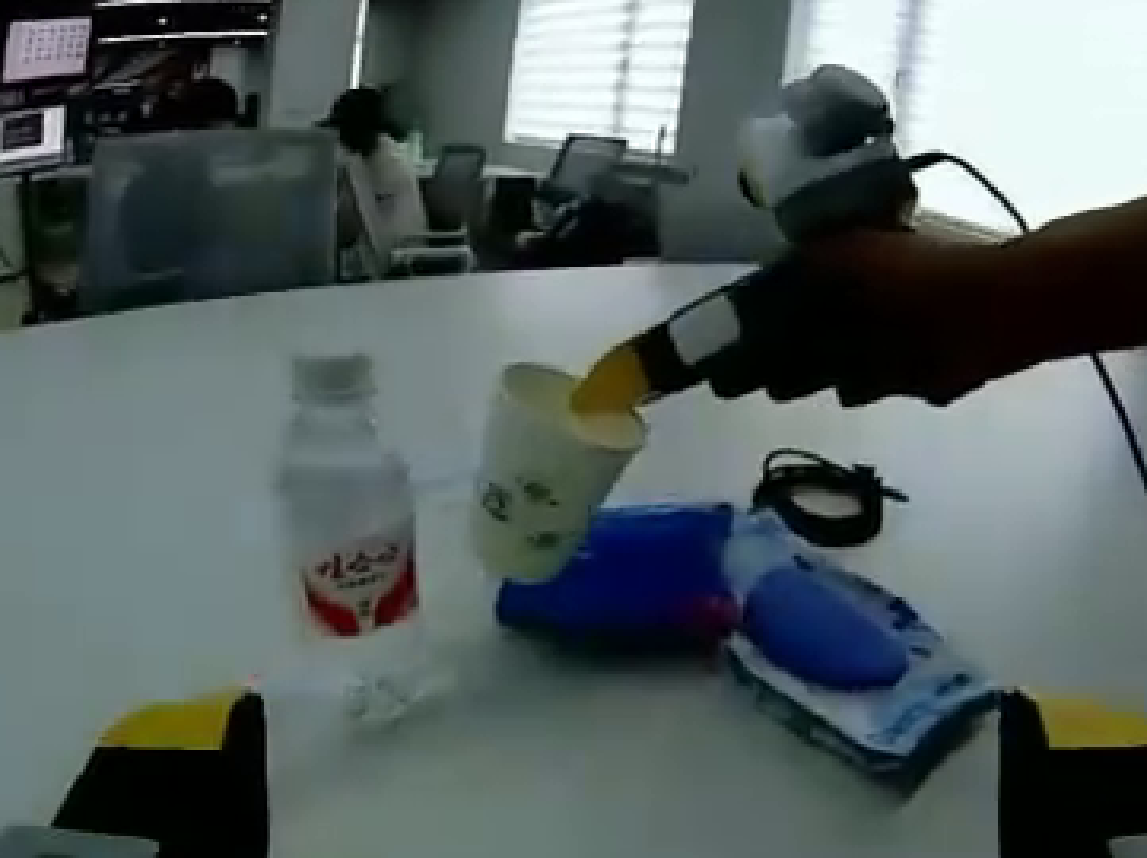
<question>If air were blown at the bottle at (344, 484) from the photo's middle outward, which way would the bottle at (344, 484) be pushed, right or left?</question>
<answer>left</answer>
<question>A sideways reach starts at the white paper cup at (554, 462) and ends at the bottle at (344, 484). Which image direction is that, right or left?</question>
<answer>left</answer>
